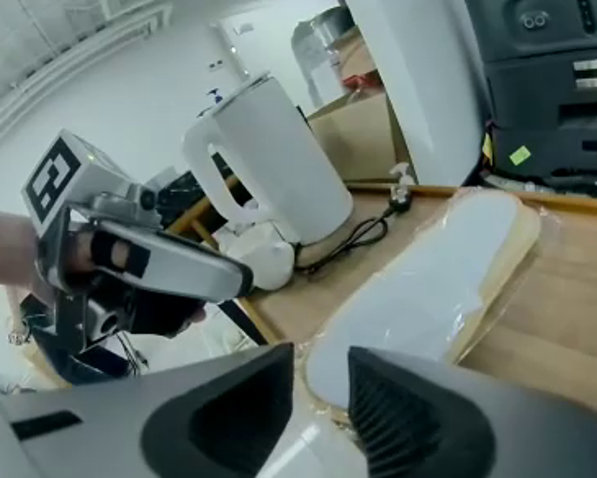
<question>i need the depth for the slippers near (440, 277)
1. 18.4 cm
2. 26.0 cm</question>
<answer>1</answer>
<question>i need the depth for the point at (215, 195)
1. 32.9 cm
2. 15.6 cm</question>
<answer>1</answer>
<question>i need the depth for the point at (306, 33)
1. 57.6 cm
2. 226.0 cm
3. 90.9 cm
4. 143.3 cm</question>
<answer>4</answer>
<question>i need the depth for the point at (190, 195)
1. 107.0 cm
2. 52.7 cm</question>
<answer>2</answer>
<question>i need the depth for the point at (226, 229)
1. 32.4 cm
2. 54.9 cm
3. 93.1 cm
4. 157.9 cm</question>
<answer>2</answer>
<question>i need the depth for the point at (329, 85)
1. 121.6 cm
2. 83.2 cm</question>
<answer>1</answer>
